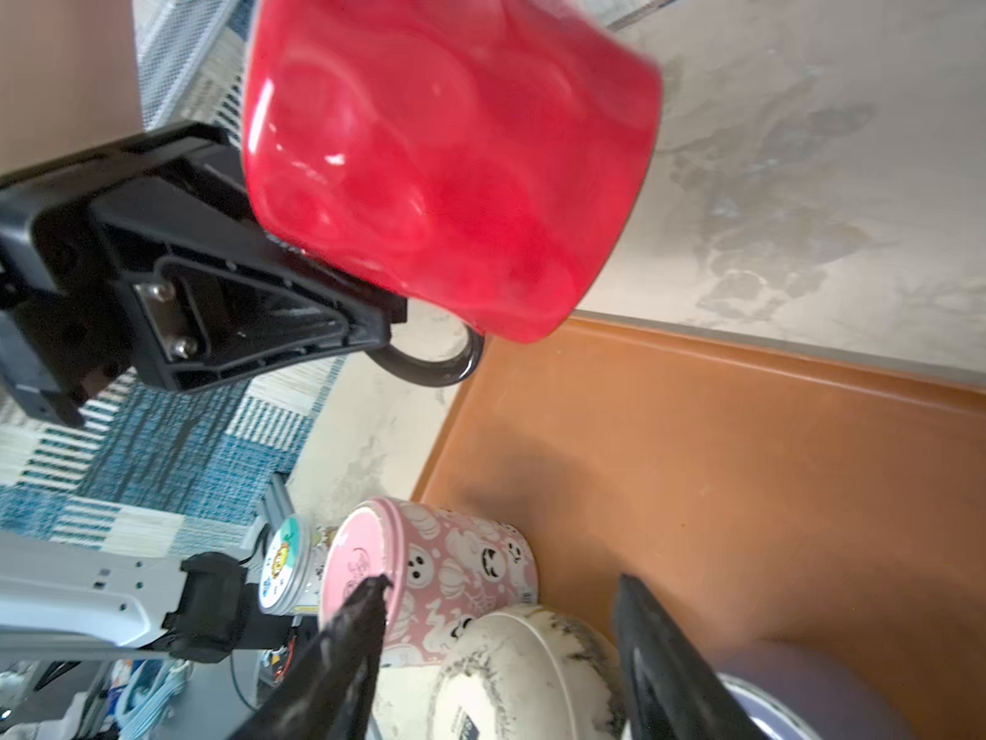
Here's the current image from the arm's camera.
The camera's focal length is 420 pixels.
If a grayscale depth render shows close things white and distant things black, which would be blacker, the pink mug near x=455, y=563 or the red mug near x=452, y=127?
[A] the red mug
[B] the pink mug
[B] the pink mug
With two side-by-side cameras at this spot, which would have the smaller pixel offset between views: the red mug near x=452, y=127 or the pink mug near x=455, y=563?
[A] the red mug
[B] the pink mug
[B] the pink mug
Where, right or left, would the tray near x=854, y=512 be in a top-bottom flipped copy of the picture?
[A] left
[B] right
[B] right
